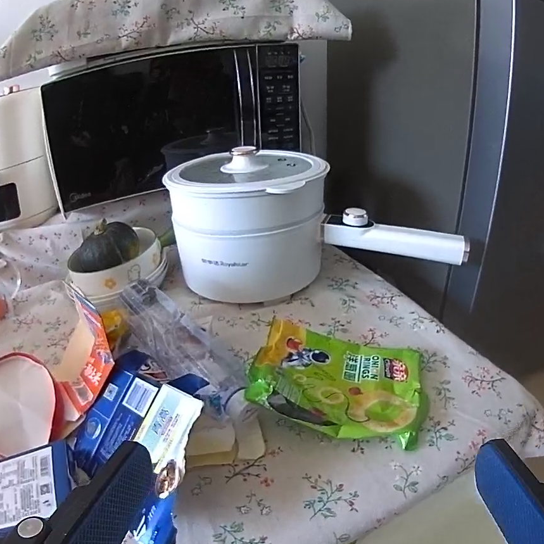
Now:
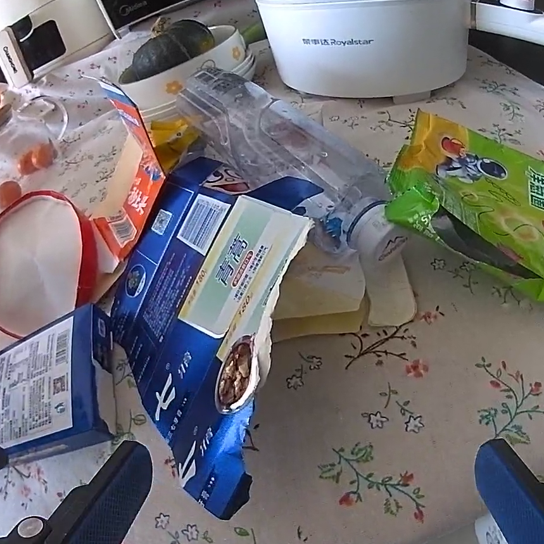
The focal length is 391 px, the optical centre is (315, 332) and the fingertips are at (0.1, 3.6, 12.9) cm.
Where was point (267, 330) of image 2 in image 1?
[182, 456]
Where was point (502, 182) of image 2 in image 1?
[325, 365]
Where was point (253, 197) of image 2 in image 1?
[171, 385]
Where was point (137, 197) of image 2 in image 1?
[92, 372]
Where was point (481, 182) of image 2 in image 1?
[310, 367]
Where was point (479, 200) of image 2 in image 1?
[306, 380]
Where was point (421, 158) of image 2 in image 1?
[271, 355]
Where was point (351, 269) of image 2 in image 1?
[226, 427]
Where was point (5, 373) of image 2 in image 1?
out of view
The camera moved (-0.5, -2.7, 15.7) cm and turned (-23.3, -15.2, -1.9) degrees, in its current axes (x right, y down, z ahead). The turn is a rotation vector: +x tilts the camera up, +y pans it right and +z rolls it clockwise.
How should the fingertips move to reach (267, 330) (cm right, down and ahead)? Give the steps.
Match in image 1: (182, 456)
Lens distortion: too large to triangulate
Estimated depth ≈ 14.1 cm
Right of the camera = (x - centre x) * depth / focal length = (267 - 315) * 14.1 / 391 = -1.7 cm
Down from the camera = (y - centre y) * depth / focal length = (330 - 332) * 14.1 / 391 = -0.1 cm
Offset = (right, down, depth) - fingertips = (-1.7, -0.1, 14.1) - (0.1, 3.6, 12.9) = (-1.8, -3.7, 1.2) cm
Would closing now pinch that exact spot? no
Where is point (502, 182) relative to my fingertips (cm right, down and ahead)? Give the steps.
Match in image 1: (325, 365)
Lens distortion: too large to triangulate
Estimated depth ≈ 23.4 cm
Right of the camera ≈ 13.0 cm
Down from the camera ≈ -10.4 cm
Offset = (right, down, depth) - fingertips = (13.0, -10.4, 23.4) - (0.1, 3.6, 12.9) = (12.9, -14.0, 10.5) cm
Would closing now pinch that exact spot? no
